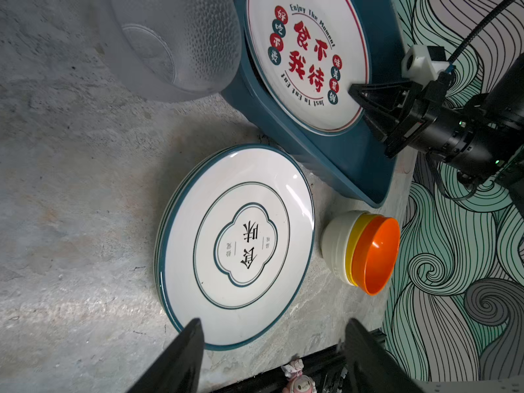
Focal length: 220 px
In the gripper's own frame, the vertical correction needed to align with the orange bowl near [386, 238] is 12 cm down.
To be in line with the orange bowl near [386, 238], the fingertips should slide 19 cm to the right.
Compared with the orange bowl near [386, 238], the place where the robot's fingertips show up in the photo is lower.
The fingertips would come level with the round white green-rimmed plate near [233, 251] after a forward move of 13 cm.
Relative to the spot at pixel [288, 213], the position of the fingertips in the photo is lower.
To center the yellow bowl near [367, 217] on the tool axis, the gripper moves 14 cm to the right and 8 cm down.
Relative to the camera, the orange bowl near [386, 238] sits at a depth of 36 cm.
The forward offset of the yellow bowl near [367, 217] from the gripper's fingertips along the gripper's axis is 22 cm.
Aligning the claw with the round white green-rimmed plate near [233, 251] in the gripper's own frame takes 4 cm to the left and 6 cm down.
